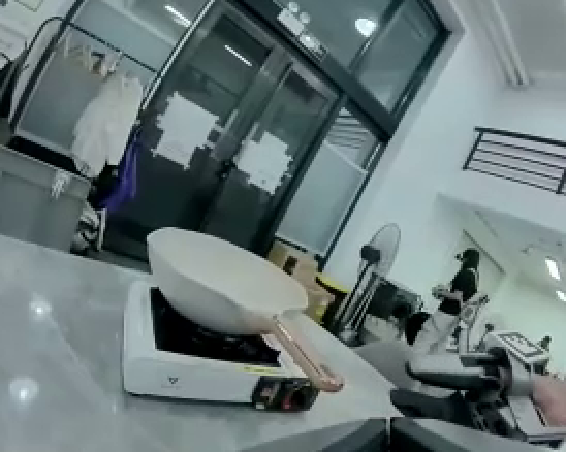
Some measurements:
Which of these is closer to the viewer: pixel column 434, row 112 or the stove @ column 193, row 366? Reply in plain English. Pretty sure it's the stove @ column 193, row 366.
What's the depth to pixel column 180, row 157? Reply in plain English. About 9.3 feet.
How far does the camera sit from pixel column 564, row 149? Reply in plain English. Approximately 9.6 feet.
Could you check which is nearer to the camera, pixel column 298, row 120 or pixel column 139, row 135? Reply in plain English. Going with pixel column 139, row 135.
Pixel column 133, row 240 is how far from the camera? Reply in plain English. The depth is 9.4 feet.
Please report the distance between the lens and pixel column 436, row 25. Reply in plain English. The depth is 12.3 feet.
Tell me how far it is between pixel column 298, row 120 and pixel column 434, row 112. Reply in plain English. Estimated: 6.1 feet.
